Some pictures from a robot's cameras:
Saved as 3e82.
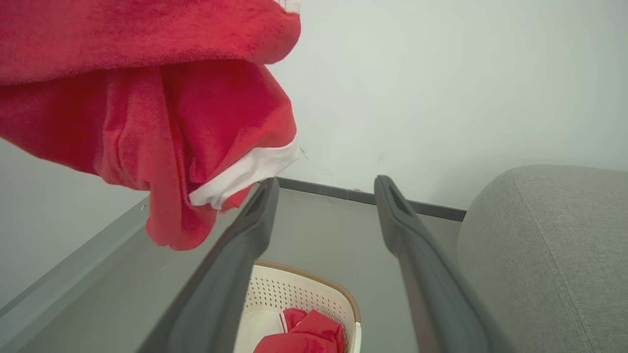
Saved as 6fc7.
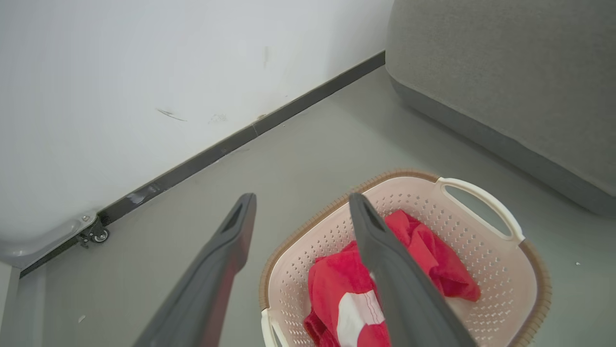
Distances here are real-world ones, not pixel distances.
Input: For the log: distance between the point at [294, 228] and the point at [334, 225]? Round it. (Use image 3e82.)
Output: 0.14 m or so.
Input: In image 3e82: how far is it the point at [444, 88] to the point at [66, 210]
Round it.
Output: roughly 1.04 m
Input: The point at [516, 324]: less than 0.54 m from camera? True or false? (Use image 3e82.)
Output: true
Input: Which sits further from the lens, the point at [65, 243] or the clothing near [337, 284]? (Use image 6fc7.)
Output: That's the point at [65, 243].
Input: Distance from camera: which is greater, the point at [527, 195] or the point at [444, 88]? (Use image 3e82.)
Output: I think the point at [444, 88].
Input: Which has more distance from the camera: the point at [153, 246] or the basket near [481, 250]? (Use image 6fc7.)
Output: The point at [153, 246] is the more distant one.
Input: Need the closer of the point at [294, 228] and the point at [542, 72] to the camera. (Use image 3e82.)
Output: The point at [542, 72], by the look of it.
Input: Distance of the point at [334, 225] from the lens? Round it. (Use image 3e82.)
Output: Close to 0.84 m.
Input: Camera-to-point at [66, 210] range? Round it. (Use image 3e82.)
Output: It's roughly 0.63 m from the lens.
